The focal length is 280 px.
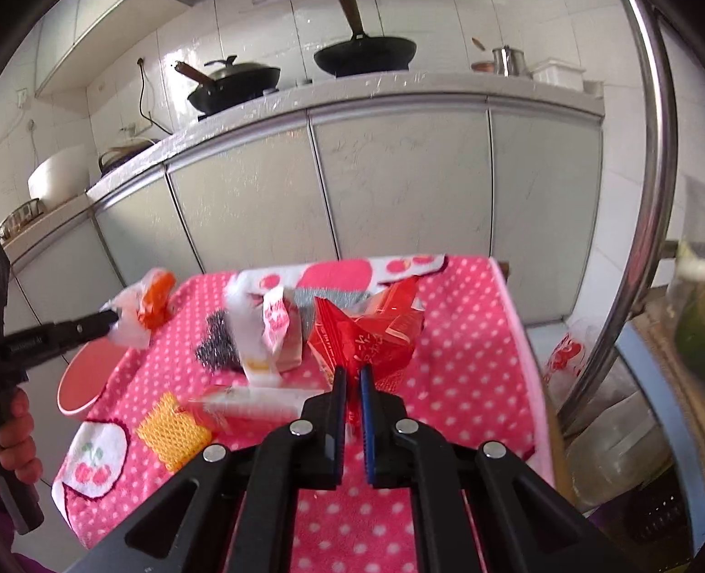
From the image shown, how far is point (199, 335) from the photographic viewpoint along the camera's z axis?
1.049ft

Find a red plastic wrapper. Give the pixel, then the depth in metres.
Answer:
(361, 340), 0.127 metres

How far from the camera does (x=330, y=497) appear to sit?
0.14m

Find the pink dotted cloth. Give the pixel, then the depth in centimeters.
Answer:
[465, 358], 22.7 centimeters

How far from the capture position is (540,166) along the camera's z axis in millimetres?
519

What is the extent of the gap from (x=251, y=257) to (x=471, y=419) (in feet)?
2.11

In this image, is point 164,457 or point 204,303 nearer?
point 164,457

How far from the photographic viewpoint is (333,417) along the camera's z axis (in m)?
0.08

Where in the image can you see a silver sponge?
[329, 297]

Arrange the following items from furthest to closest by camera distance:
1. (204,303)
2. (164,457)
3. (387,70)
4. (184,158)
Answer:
(387,70) > (184,158) > (204,303) > (164,457)

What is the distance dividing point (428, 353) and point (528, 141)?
58.3 cm

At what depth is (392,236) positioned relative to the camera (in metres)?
0.65

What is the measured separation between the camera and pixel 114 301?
16.7 centimetres

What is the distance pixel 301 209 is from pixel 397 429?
1.978 ft

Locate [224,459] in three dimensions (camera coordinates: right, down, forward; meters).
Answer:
(-0.035, 0.047, 0.060)

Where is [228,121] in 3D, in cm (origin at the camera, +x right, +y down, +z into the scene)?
(-26.6, -36.3, 48.9)

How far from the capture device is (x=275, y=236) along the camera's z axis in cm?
65.8

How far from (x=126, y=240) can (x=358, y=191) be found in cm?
71.7

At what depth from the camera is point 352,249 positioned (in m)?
0.67

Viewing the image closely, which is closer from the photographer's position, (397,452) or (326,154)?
(397,452)

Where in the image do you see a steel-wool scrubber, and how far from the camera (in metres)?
[217, 340], 0.263 metres
